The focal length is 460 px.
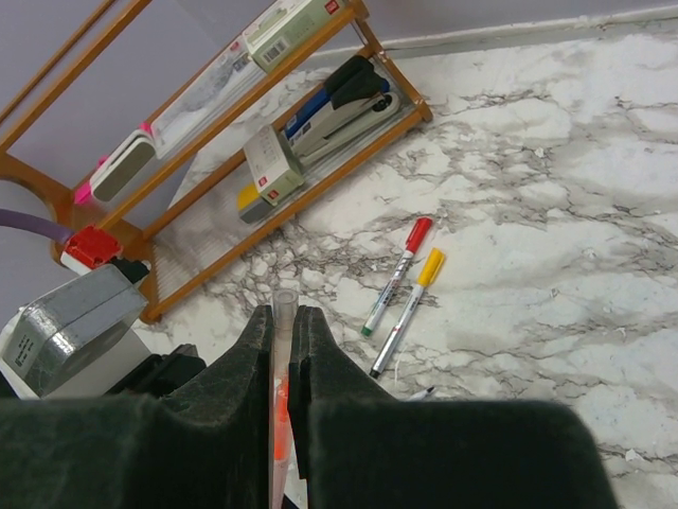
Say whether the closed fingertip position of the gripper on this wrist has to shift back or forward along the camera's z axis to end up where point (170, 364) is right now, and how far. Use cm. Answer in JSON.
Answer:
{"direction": "forward", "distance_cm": 7.0}

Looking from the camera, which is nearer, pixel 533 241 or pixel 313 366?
pixel 313 366

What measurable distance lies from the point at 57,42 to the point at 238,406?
0.795 metres

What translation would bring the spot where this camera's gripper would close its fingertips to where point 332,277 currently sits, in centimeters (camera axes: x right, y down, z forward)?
(0.7, 0.8, 39.5)

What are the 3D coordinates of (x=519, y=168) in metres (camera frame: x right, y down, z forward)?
(0.183, -0.088, 0.479)

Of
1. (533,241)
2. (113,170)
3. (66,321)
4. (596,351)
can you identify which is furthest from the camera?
(113,170)

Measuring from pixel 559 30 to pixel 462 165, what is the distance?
0.191 m

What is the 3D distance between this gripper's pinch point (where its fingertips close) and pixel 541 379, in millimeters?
308

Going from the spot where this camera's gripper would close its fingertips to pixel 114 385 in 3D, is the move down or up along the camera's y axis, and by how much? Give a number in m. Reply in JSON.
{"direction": "down", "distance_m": 0.042}

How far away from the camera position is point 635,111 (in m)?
0.442

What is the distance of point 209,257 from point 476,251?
0.393 m

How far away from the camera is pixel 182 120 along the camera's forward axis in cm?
57.5

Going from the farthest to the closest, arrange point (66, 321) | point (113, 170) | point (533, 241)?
point (113, 170), point (533, 241), point (66, 321)

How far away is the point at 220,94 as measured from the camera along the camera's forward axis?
0.549 meters

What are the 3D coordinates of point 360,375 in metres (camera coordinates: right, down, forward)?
(0.004, 0.023, 0.088)

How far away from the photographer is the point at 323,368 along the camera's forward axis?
0.298 ft

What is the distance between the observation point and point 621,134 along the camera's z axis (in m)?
0.439

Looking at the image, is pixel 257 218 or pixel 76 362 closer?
pixel 76 362

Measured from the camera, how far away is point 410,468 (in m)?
0.031

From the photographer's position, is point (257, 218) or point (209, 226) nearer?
point (257, 218)

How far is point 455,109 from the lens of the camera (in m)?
0.557

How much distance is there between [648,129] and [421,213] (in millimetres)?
219

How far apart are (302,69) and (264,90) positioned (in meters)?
0.288

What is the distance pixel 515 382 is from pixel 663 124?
10.44 inches

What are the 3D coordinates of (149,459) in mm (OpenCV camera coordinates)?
(-14, 15, 33)

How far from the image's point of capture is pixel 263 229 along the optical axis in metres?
0.608

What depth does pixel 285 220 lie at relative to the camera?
0.627 meters
